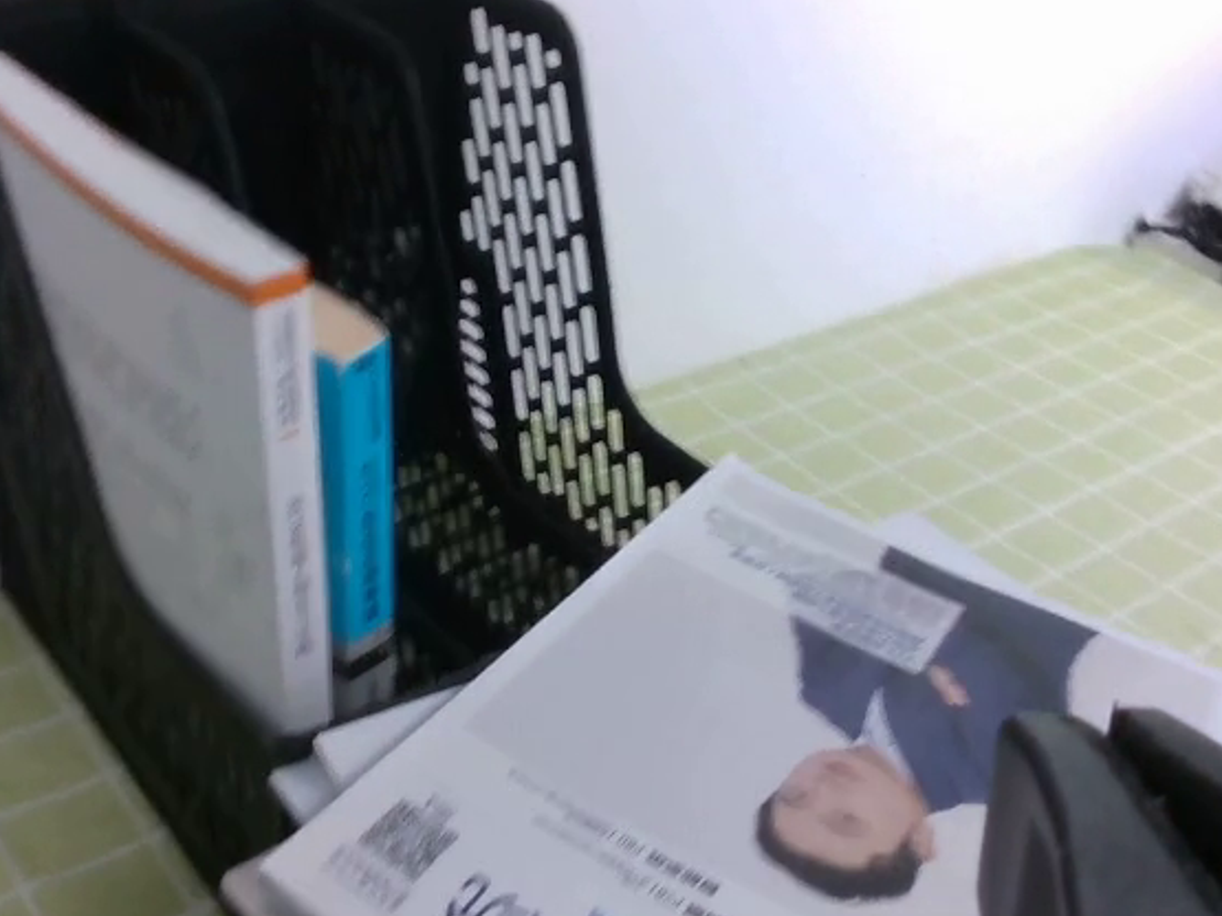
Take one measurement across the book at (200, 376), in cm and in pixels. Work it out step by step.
True span ≈ 19.6 cm
Edges: (116, 134), (322, 725)
Span in the image = √((322 - 116)² + (725 - 134)²) = 626 px
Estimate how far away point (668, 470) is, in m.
0.614
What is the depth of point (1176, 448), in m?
0.880
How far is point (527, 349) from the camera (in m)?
0.669
